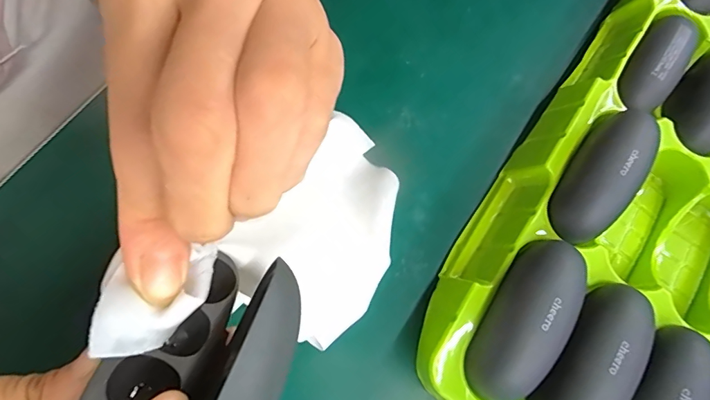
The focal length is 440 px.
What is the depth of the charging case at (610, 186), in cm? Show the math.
Endpoints: (647, 112), (562, 238)
Physical span ≈ 6.5 cm
Span in pixels = sqrt((647 - 562)^2 + (238 - 112)^2) = 152 px
Distance from the camera = focal length * physical span / span in pixels = 440 * 6.5 / 152 = 18.8 cm
